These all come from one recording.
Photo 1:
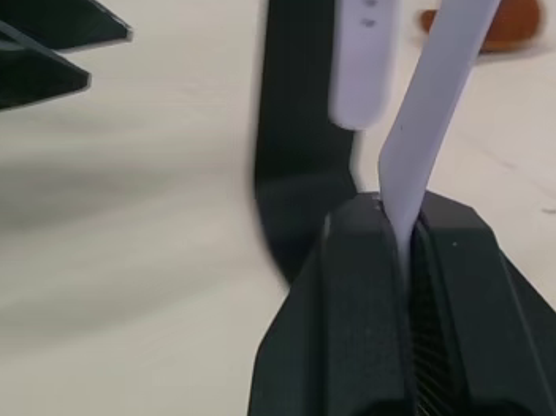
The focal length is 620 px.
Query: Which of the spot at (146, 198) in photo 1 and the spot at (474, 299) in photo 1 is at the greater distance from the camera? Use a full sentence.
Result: Of the pair the spot at (146, 198) in photo 1 and the spot at (474, 299) in photo 1, the one farther out is the spot at (146, 198) in photo 1.
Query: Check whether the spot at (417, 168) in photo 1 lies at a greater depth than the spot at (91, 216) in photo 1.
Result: no
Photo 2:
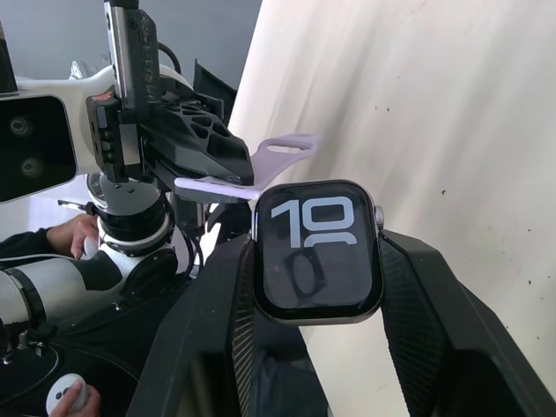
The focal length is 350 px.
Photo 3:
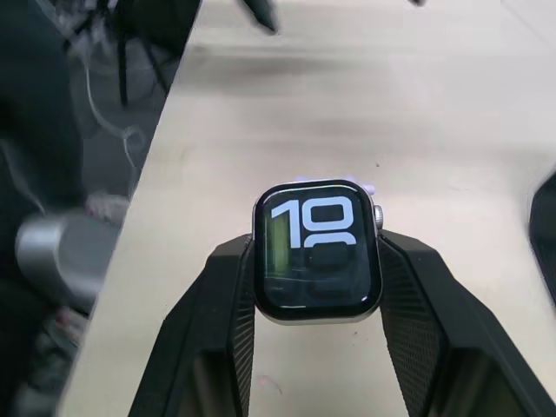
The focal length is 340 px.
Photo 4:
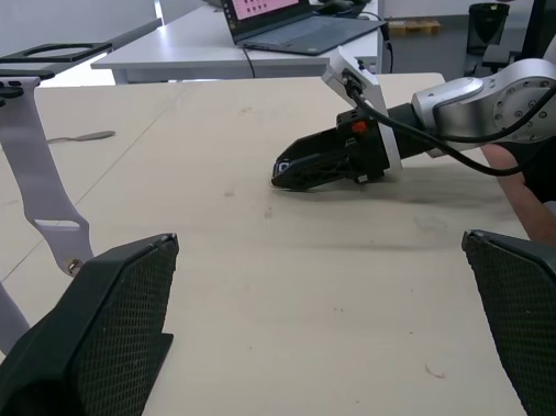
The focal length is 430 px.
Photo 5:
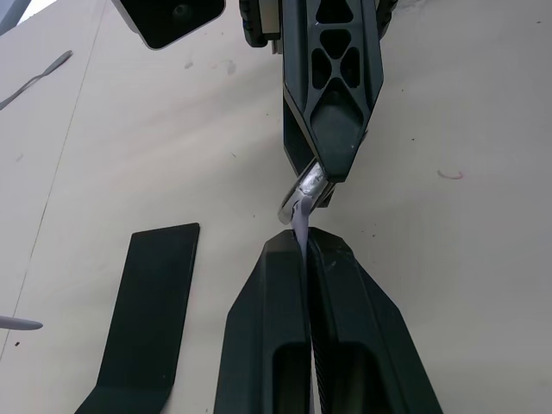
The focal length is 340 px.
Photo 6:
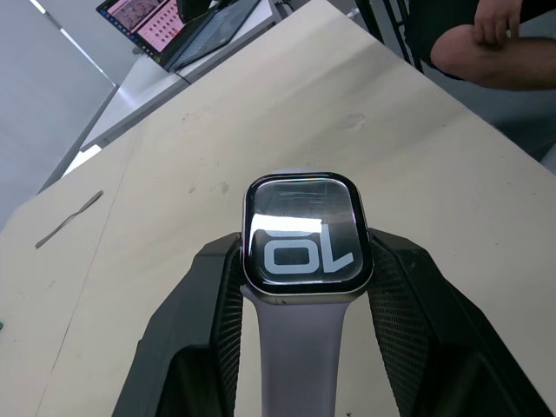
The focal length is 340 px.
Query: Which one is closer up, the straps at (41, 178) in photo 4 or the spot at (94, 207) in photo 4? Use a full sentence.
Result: Between the straps at (41, 178) in photo 4 and the spot at (94, 207) in photo 4, the one closer to the camera is the straps at (41, 178) in photo 4.
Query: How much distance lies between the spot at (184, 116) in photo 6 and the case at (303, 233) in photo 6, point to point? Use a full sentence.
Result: The direct distance between the spot at (184, 116) in photo 6 and the case at (303, 233) in photo 6 works out to 54.5 cm.
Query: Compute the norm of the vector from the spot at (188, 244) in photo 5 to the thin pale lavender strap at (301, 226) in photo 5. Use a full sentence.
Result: From the spot at (188, 244) in photo 5 to the thin pale lavender strap at (301, 226) in photo 5 it is 14.2 cm.
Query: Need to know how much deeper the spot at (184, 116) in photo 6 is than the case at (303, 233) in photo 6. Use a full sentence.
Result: The extra depth of the spot at (184, 116) in photo 6 over the case at (303, 233) in photo 6 is 49.5 cm.
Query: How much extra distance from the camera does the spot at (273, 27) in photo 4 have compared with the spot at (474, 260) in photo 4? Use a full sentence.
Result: Compared with the spot at (474, 260) in photo 4, the spot at (273, 27) in photo 4 is farther from the lens by 97.3 cm.
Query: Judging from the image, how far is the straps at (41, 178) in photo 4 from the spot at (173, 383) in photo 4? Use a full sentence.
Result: The straps at (41, 178) in photo 4 and the spot at (173, 383) in photo 4 sit about 13.4 cm from each other.
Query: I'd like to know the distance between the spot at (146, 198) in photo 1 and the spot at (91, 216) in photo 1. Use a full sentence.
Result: A straight line from the spot at (146, 198) in photo 1 to the spot at (91, 216) in photo 1 would be 2.5 cm long.
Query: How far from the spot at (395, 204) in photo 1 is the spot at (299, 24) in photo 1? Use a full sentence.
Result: Measured in 3D, the distance from the spot at (299, 24) in photo 1 to the spot at (395, 204) in photo 1 is 14.9 cm.
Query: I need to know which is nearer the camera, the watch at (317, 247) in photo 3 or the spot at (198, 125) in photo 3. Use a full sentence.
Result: From the camera's viewpoint, the closer of the watch at (317, 247) in photo 3 and the spot at (198, 125) in photo 3 is the watch at (317, 247) in photo 3.
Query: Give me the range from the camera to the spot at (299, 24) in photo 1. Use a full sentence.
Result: The estimated depth of the spot at (299, 24) in photo 1 from the camera is 21.3 cm.
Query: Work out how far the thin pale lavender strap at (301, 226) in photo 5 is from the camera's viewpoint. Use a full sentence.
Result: The camera sees the thin pale lavender strap at (301, 226) in photo 5 at a depth of 9.1 cm.
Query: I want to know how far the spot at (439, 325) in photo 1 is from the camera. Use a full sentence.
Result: In camera coordinates, the spot at (439, 325) in photo 1 has a depth of 6.4 cm.
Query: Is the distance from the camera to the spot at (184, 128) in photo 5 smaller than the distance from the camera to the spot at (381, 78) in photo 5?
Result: no
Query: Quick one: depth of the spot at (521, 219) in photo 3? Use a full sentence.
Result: In camera coordinates, the spot at (521, 219) in photo 3 has a depth of 20.4 cm.
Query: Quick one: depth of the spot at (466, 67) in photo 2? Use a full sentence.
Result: The spot at (466, 67) in photo 2 lies at roughly 15.8 cm from the camera.
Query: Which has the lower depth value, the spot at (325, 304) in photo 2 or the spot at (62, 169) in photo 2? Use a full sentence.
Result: Between the spot at (325, 304) in photo 2 and the spot at (62, 169) in photo 2, the lens is nearest to the spot at (325, 304) in photo 2.
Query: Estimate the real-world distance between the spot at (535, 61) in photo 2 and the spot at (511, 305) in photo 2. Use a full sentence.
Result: The distance of the spot at (535, 61) in photo 2 from the spot at (511, 305) in photo 2 is about 9.1 cm.
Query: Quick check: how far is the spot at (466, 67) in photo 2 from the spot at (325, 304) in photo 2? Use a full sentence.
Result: distance from the spot at (466, 67) in photo 2 to the spot at (325, 304) in photo 2 is roughly 13.6 cm
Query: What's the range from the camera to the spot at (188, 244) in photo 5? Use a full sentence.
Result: The camera is separated from the spot at (188, 244) in photo 5 by 21.7 cm.
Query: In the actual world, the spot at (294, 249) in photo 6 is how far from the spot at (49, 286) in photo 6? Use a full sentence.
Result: The real-world distance between the spot at (294, 249) in photo 6 and the spot at (49, 286) in photo 6 is approximately 44.8 cm.
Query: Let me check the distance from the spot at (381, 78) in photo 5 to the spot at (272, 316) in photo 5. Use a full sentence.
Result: The 3D distance between the spot at (381, 78) in photo 5 and the spot at (272, 316) in photo 5 comes to 7.2 cm.
